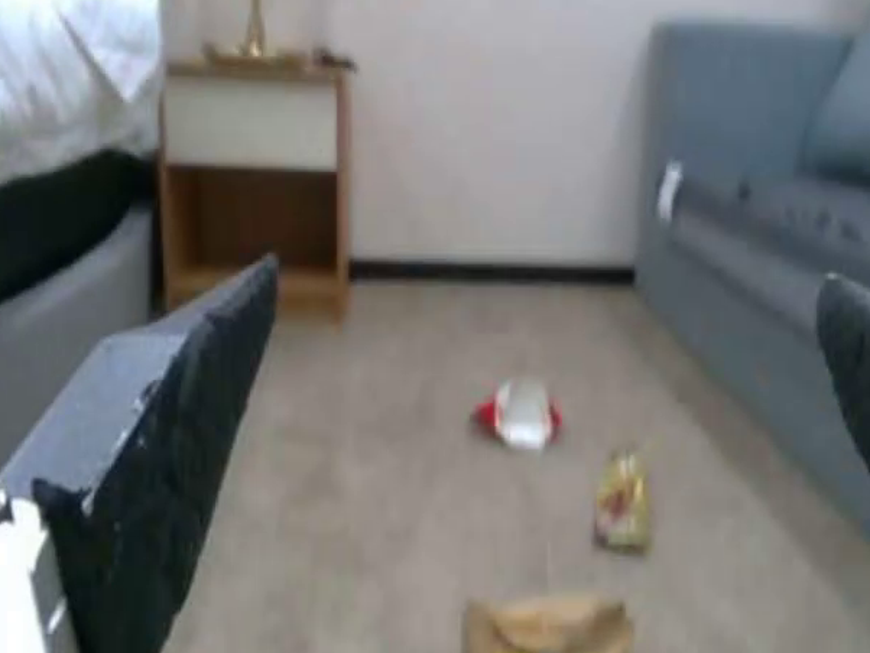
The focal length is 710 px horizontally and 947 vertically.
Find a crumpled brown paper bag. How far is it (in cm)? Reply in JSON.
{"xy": [544, 650], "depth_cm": 73.8}
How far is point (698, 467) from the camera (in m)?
1.172
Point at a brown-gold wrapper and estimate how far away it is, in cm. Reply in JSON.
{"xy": [620, 502], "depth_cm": 103.9}
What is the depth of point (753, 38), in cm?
185.1
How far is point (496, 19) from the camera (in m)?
1.906
